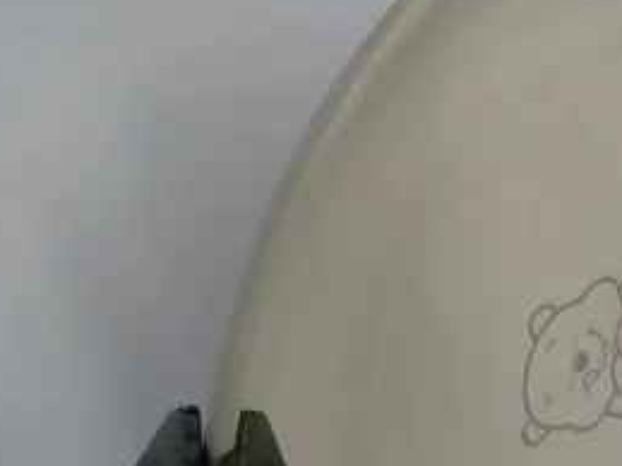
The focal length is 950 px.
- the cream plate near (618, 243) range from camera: 7.2 inches
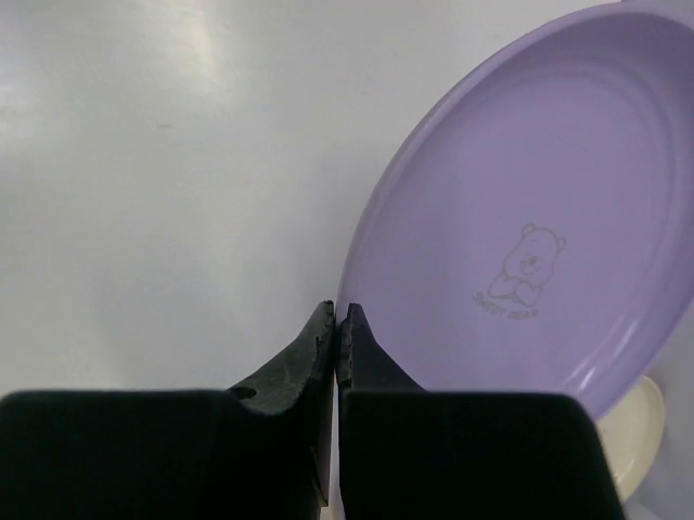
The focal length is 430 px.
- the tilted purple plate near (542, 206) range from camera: 6.7 inches
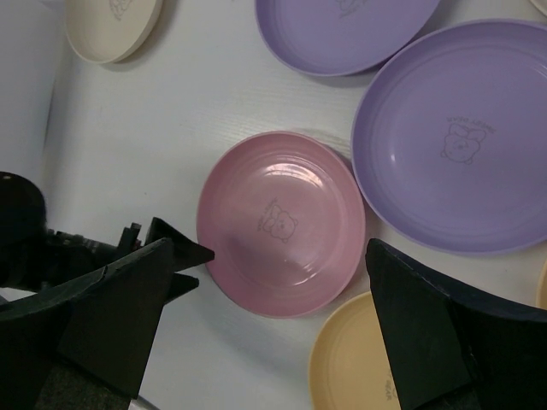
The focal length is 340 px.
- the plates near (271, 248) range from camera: 15.1 inches
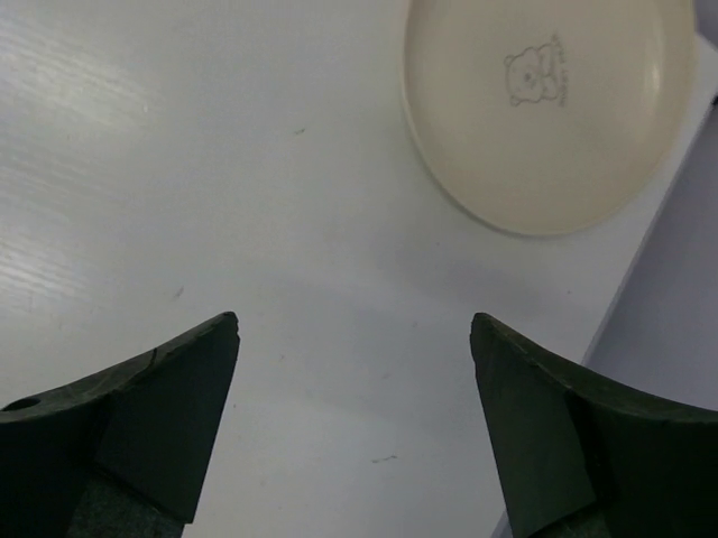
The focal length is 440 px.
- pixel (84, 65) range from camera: 8.4 inches
